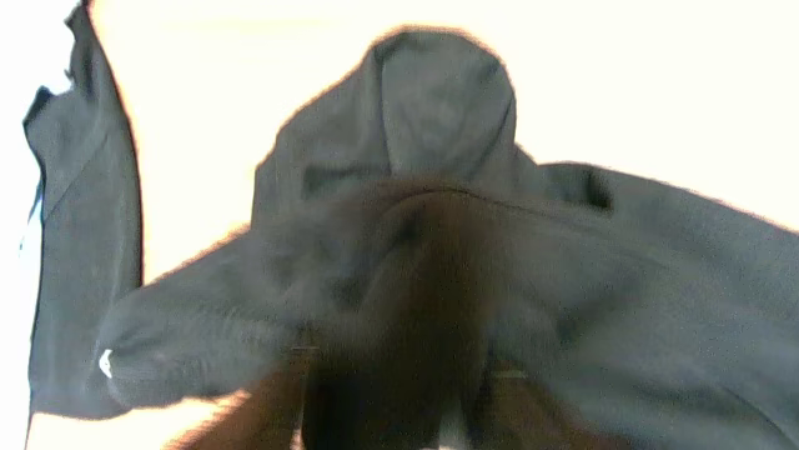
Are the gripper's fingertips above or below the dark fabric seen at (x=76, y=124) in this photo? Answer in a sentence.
The gripper's fingertips appear below the dark fabric seen at (x=76, y=124) in the photo.
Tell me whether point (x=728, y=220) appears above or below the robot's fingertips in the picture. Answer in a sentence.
Point (x=728, y=220) appears above the robot's fingertips in the picture.
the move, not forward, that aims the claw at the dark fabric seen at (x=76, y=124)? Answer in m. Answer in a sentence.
Move the gripper 0.205 m to the left and 0.019 m up.
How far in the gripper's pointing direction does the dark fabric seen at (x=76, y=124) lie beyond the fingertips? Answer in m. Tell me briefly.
0.185 m from the fingertips.
